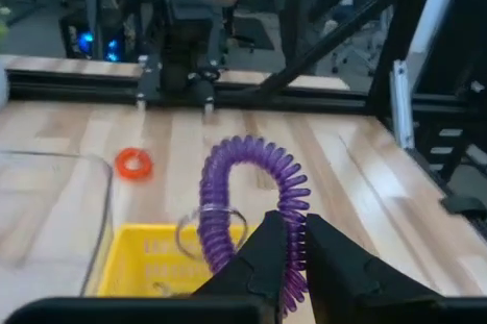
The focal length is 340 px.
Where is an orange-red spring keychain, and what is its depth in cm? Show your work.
Position in the image: (131, 156)
Opposite edges: (115, 164), (152, 164)
Size in the image = 152 - 115 = 37 px
Actual size ≈ 4.4 cm
Depth = focal length * actual size / size in the image = 340 * 4.4 / 37 = 40.4 cm
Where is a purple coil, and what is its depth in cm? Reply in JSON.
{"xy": [238, 151], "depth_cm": 11.2}
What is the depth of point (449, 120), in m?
0.66
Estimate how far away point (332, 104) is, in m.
0.61
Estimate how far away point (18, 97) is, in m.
0.51
